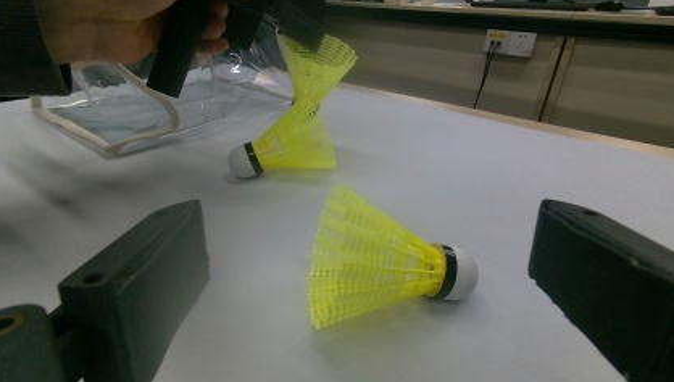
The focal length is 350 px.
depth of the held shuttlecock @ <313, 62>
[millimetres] approximately 292 mm
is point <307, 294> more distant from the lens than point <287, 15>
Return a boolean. false
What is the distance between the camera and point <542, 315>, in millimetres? approximately 171 mm
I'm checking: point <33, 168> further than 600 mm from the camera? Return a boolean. false
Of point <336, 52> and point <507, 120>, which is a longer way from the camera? point <507, 120>
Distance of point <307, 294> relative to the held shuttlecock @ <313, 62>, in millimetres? approximately 196 mm
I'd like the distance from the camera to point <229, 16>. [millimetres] approximately 263 mm
